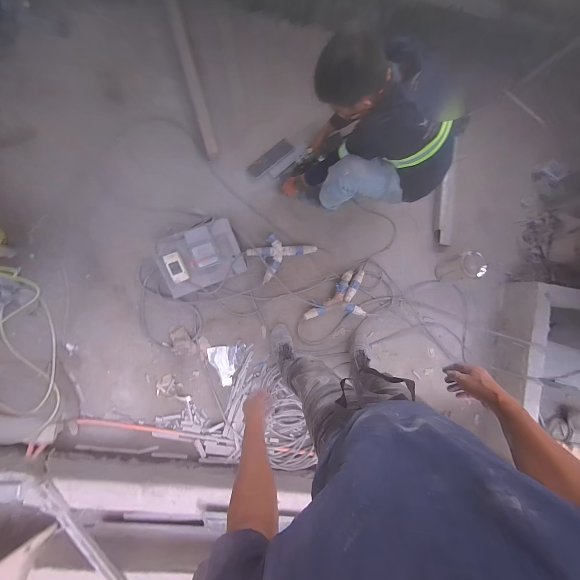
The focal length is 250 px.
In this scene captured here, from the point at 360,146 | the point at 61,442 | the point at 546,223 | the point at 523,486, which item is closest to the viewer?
the point at 523,486

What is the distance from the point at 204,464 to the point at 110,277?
112.6 cm

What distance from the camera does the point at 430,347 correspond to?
154.5 centimetres

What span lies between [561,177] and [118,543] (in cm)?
329.3

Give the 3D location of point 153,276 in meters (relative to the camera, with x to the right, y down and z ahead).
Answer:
(-0.759, -0.074, 1.364)

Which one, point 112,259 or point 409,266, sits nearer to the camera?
point 112,259

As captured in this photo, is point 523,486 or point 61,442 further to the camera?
point 61,442

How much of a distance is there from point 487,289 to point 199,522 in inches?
81.59

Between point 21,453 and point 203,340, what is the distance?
969 millimetres

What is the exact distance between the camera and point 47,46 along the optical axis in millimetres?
1255

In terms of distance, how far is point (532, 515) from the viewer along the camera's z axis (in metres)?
0.18

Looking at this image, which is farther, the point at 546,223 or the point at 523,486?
the point at 546,223

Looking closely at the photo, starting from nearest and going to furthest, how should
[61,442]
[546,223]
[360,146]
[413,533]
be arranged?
1. [413,533]
2. [360,146]
3. [61,442]
4. [546,223]

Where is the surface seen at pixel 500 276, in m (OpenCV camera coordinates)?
(1.378, -0.090, 1.612)

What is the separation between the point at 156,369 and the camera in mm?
1366

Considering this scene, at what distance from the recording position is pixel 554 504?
7.43 inches

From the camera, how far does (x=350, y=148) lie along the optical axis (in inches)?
42.25

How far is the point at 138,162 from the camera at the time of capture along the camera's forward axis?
132.6 cm

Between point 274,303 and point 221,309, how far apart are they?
30.0 centimetres

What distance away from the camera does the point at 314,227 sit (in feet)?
4.80

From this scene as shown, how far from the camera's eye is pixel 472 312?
1.57 metres

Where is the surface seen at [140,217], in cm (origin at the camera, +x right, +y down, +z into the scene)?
(-82.0, -39.5, 134.7)

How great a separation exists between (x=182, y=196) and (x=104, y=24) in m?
1.02
